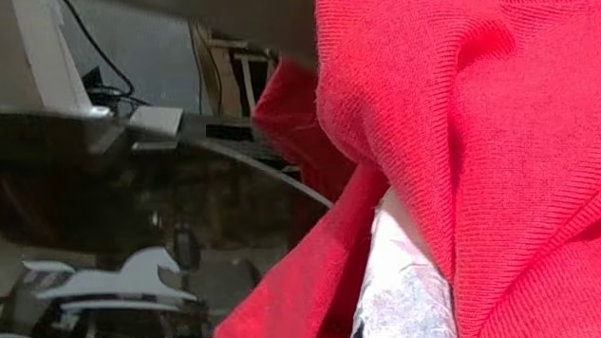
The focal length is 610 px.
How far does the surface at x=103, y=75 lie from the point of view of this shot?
Roughly 28.1 cm.
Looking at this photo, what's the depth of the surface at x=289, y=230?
It's roughly 34.9 cm from the lens.
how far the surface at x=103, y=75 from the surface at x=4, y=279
Around 19.6 cm.
